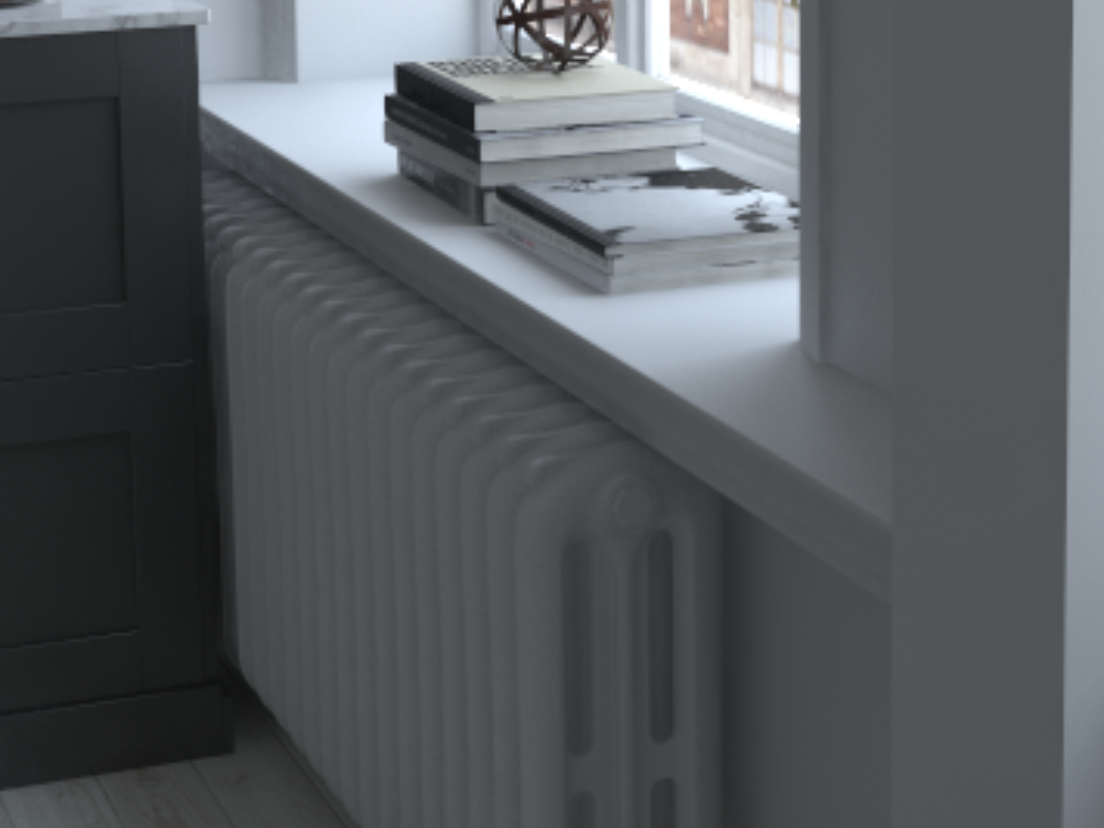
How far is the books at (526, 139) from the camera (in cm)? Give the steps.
Endpoints: (386, 125), (696, 146)
Physical span ~ 38.2 cm
Span in the image = sqrt((696 - 386)**2 + (146 - 125)**2) = 311 px
Focal length ~ 2750 px
Depth = focal length * physical span / span in the image = 2750 * 38.2 / 311 = 337.8 cm
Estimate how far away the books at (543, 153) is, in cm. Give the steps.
Endpoints: (386, 140), (702, 144)
Physical span ~ 39.0 cm
Span in the image = sqrt((702 - 386)**2 + (144 - 140)**2) = 316 px
Depth = focal length * physical span / span in the image = 2750 * 39.0 / 316 = 339.4 cm
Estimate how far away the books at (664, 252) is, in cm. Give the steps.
Endpoints: (494, 223), (797, 261)
Physical span ~ 33.9 cm
Span in the image = sqrt((797 - 494)**2 + (261 - 223)**2) = 305 px
Depth = focal length * physical span / span in the image = 2750 * 33.9 / 305 = 305.7 cm
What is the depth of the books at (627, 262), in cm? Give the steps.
Endpoints: (499, 234), (797, 254)
Physical span ~ 33.1 cm
Span in the image = sqrt((797 - 499)**2 + (254 - 234)**2) = 299 px
Depth = focal length * physical span / span in the image = 2750 * 33.1 / 299 = 304.4 cm
